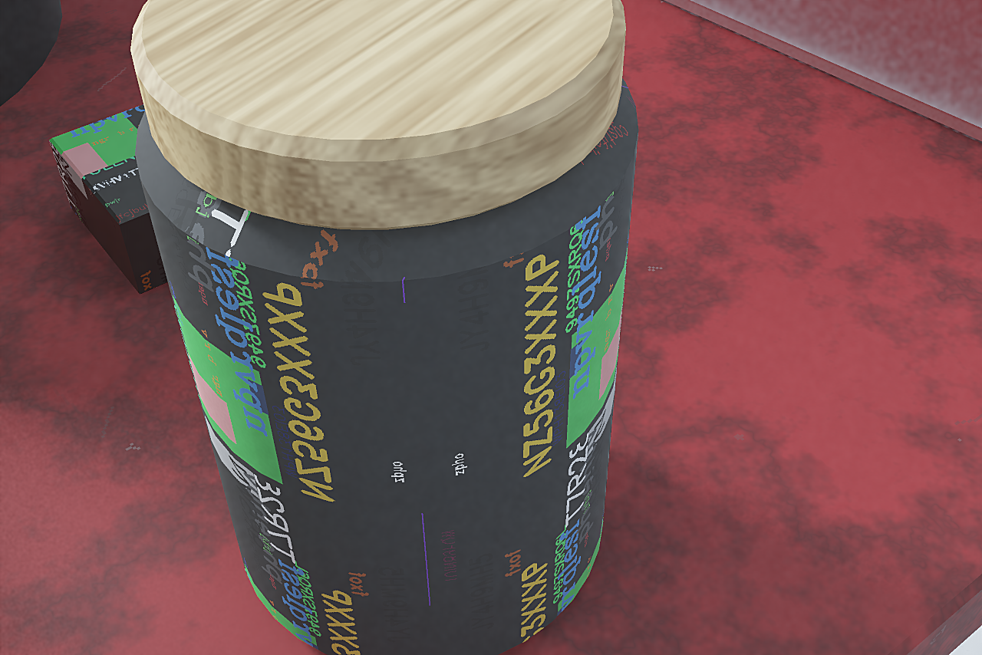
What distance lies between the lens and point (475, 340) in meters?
0.175

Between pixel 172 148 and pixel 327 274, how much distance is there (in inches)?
1.16

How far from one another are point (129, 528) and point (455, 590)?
0.091 m

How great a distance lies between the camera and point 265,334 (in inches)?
6.91

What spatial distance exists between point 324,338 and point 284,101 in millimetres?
35

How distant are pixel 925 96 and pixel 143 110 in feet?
0.786

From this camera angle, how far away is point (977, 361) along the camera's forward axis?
11.96 inches

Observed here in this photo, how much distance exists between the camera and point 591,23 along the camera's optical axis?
0.570ft

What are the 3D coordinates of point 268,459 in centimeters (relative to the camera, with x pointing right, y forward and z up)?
(-3.8, 19.9, -2.2)

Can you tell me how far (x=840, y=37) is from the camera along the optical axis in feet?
1.233

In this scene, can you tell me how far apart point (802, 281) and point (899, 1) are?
0.084 m

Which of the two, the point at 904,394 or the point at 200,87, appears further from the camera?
the point at 904,394

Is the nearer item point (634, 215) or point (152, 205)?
point (152, 205)

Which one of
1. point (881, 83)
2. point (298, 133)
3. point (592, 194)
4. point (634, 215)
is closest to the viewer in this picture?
point (298, 133)

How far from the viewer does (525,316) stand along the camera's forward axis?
17.6 cm

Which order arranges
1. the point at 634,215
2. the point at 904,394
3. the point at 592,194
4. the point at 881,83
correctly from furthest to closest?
the point at 881,83, the point at 634,215, the point at 904,394, the point at 592,194

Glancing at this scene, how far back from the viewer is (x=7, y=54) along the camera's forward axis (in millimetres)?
390

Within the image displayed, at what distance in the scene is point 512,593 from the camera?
0.740ft

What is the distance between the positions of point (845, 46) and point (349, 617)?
254mm

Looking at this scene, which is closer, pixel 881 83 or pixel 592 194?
pixel 592 194

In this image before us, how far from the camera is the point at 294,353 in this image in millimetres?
176

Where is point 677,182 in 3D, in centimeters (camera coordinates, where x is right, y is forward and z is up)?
(5.7, 35.9, 4.4)

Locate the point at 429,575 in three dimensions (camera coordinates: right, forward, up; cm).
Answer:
(-1.1, 21.3, -4.5)
